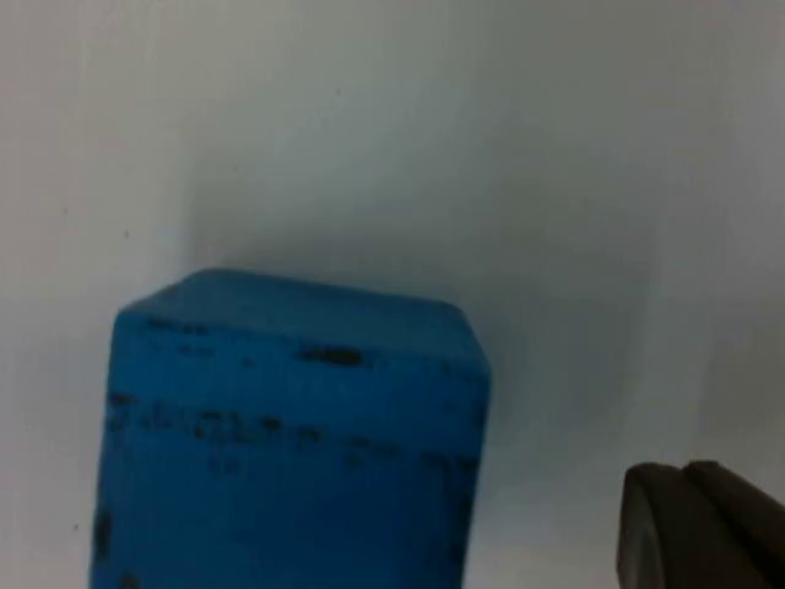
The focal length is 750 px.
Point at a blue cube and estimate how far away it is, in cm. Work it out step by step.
Location: (292, 436)
Opposite edges: (106, 423), (478, 461)
Apparent size = sqrt((478 - 106)**2 + (461 - 423)**2) = 374 px
Real size ~ 5.0 cm
Depth = focal length * real size / apparent size = 750 * 5.0 / 374 = 10.0 cm
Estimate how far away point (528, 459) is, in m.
0.15
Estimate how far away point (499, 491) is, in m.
0.15
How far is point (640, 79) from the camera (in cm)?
14.3
